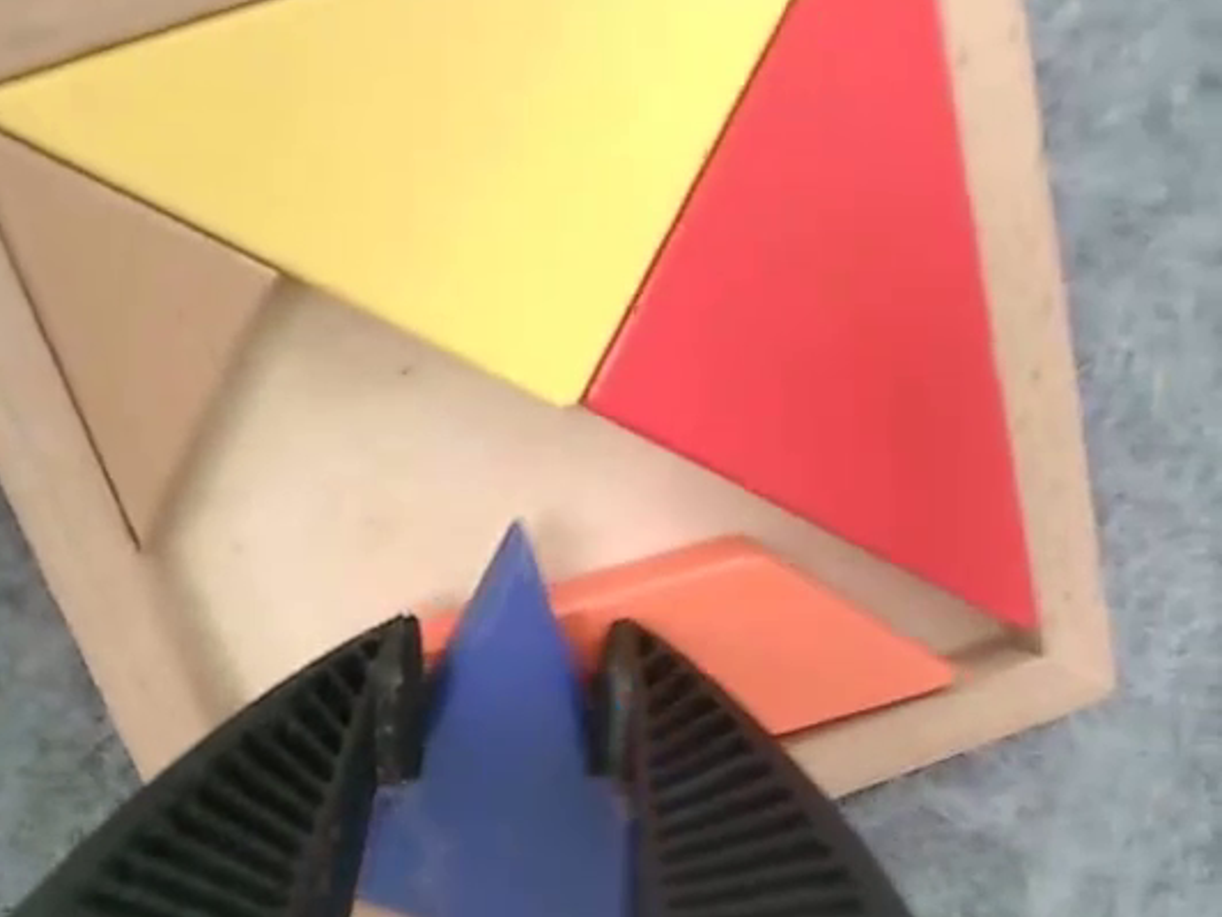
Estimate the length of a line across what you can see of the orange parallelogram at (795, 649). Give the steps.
Real size ≈ 4.7 cm
Edge pixels: (581, 574), (922, 693)
Size in the image = √((922 − 581)² + (693 − 574)²) = 361 px
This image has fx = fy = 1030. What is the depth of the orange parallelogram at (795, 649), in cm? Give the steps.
Distance from the camera = focal length × real size ÷ size in the image = 1030 × 4.7 ÷ 361 = 13.4 cm
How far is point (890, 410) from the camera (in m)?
0.12
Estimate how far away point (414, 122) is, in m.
0.11
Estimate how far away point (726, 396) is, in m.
0.12
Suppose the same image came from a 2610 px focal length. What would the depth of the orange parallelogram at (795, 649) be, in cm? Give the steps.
Distance from the camera = focal length × real size ÷ size in the image = 2610 × 4.7 ÷ 361 = 34.0 cm
